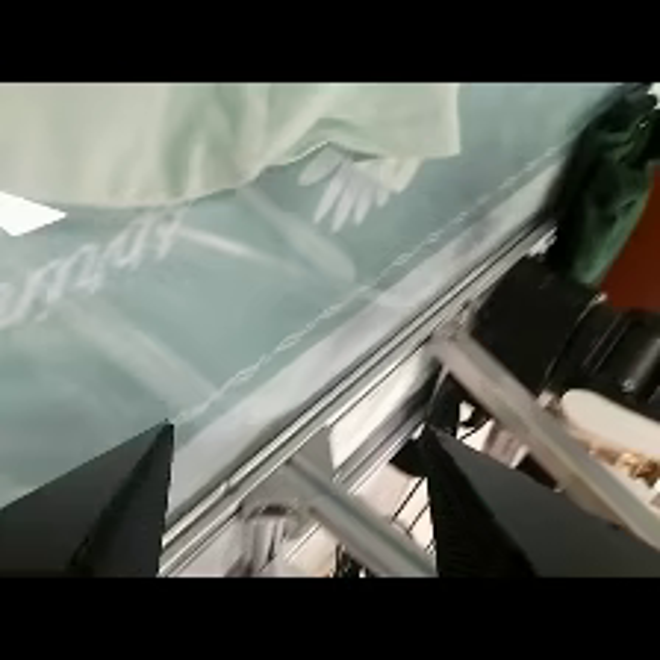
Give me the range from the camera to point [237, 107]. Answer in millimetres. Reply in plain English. Around 248mm.
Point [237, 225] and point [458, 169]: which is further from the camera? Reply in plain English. I think point [458, 169].
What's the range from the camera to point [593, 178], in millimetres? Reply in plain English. Close to 603mm.
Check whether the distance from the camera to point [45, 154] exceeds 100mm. yes
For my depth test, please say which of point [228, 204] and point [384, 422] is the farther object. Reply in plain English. Point [384, 422] is further away.
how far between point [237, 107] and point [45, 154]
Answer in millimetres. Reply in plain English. My estimate is 80mm.
